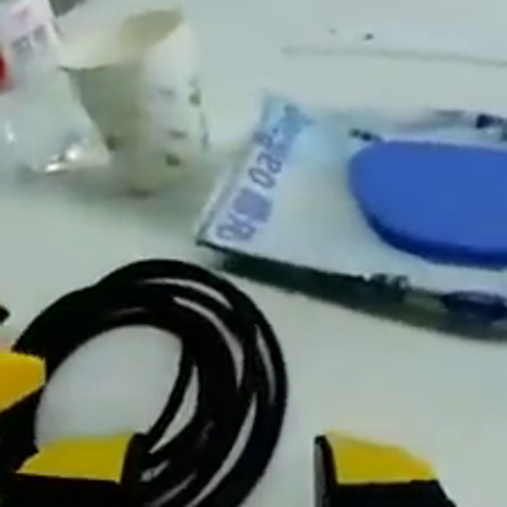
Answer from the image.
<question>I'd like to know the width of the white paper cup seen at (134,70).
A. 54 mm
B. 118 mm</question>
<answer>A</answer>
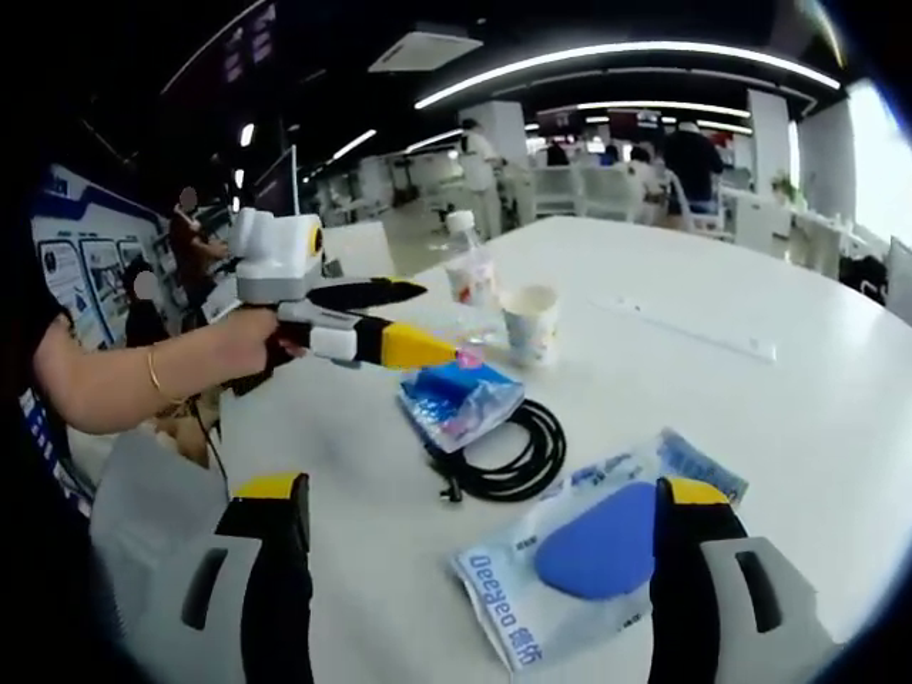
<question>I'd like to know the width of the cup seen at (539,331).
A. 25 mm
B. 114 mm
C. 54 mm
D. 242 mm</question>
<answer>C</answer>
